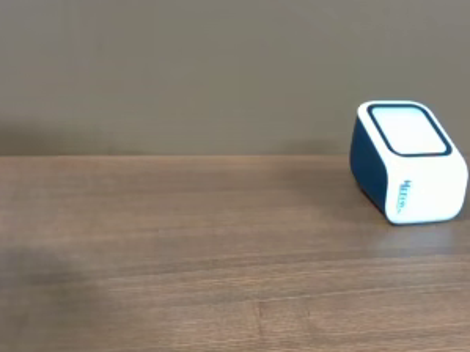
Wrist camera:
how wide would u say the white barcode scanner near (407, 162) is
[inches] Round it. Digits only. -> 4
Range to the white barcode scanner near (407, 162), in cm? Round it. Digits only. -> 48
